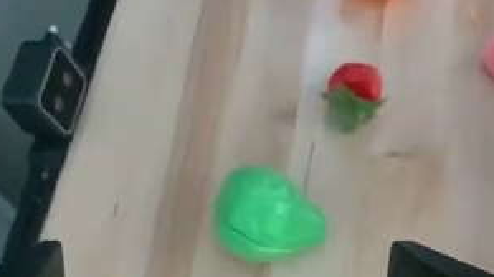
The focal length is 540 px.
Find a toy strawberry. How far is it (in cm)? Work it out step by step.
Position in the image: (352, 94)
Endpoints: (329, 119), (378, 70)
Apparent span = √((378 - 329)² + (119 - 70)²) = 69 px
Actual span ≈ 4.1 cm
Distance = focal length · actual span / apparent span = 540 · 4.1 / 69 = 32.1 cm
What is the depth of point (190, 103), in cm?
35.0
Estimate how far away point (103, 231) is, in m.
0.328
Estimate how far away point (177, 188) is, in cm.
32.9
